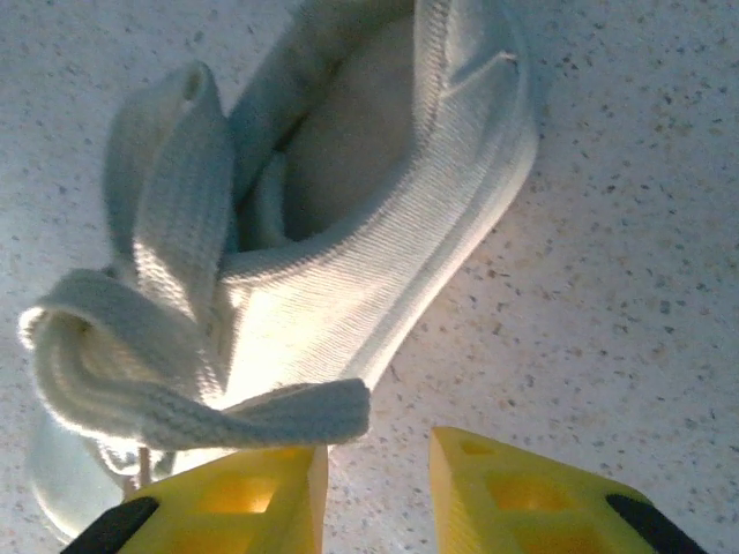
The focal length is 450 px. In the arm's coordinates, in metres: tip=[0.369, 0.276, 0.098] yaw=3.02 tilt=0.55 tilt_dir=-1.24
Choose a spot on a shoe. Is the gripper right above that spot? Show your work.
Shoe: at (289, 231)
Where the gripper would land: (433, 375)
Offset right in the image ≈ -0.030 m
Offset up in the image ≈ 0.049 m
Image right, in the arm's axes = (cos(yaw), sin(yaw)) = (cos(3.02), sin(3.02)) = (-0.993, 0.121)
Image up, in the arm's axes = (-sin(yaw), cos(yaw)) = (-0.121, -0.993)
Move = offset right × image right + offset up × image up = -0.030 × (-0.993, 0.121) + 0.049 × (-0.121, -0.993) = (0.024, -0.052) m
Goal = tip + move = (0.369, 0.276) + (0.024, -0.052) = (0.393, 0.224) m
Distance to move = √(0.024² + (-0.052)²) = 0.057 m
Lined up (within 0.02 m)? 0.057 ≥ 0.02, so no
